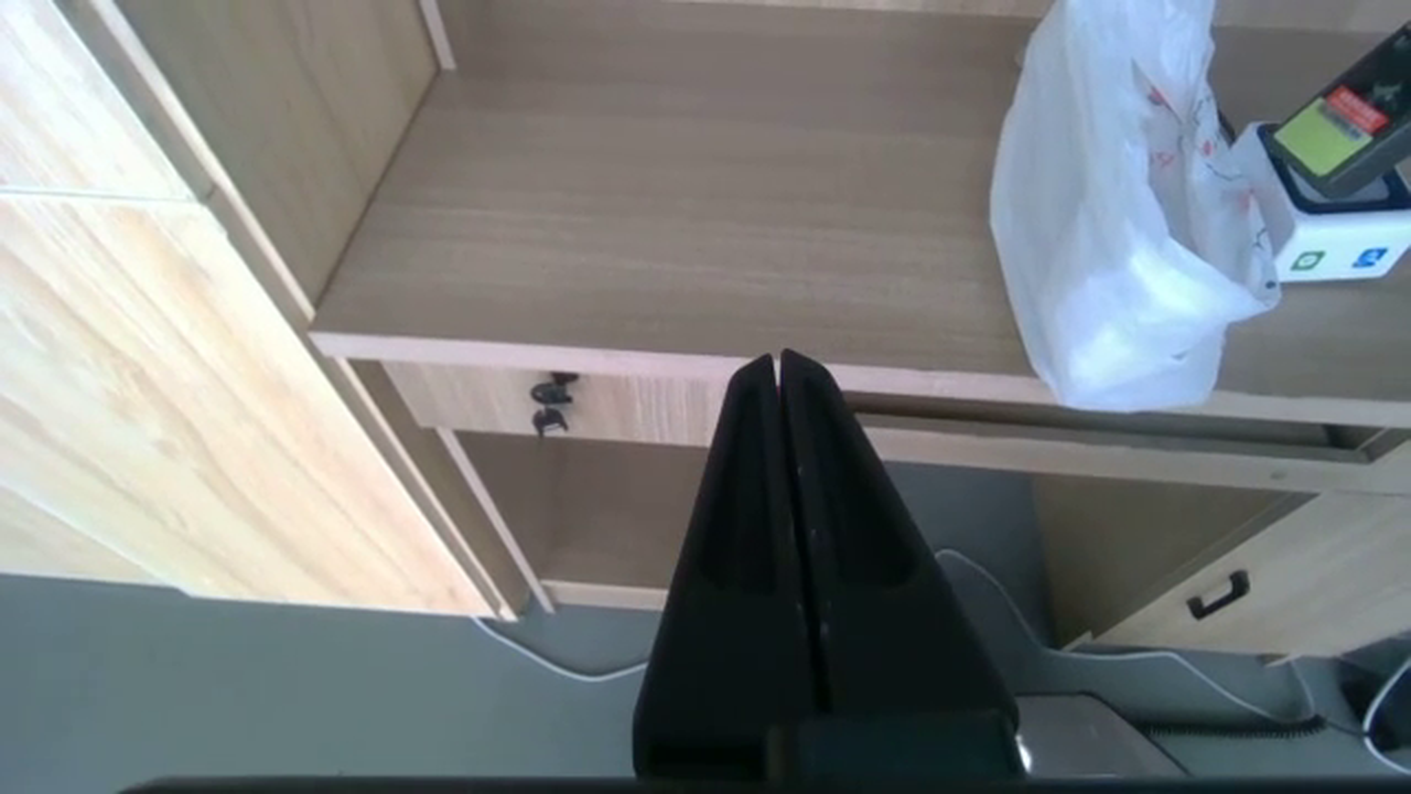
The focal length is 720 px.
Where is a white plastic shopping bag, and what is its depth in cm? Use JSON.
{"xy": [1114, 199], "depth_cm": 40.5}
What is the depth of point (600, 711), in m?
1.067
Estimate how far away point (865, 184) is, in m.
0.604
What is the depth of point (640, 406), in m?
0.586
